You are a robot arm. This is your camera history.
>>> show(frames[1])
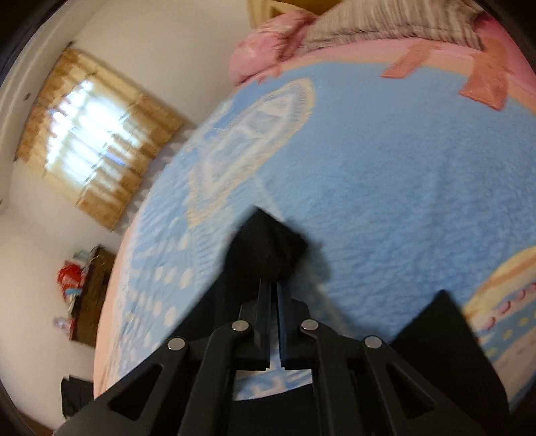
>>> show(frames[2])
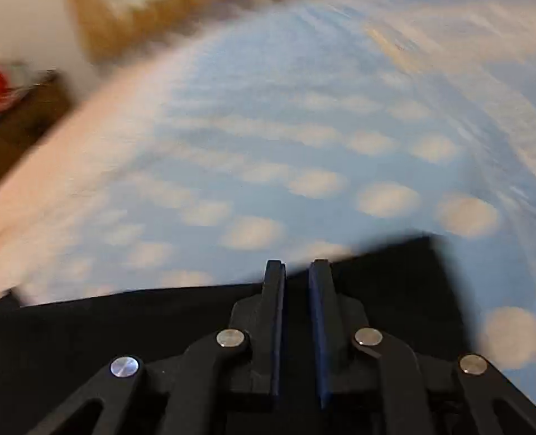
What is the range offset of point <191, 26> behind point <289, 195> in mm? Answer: 1728 millimeters.
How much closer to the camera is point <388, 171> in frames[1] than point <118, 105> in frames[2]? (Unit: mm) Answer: 616 millimeters.
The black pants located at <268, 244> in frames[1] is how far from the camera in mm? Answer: 145 millimeters.
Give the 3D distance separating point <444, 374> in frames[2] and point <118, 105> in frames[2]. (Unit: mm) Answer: 842 millimeters.
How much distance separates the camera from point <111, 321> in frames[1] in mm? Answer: 490 millimeters.
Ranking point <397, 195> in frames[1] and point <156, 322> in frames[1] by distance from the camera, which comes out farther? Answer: Point <156, 322> in frames[1].
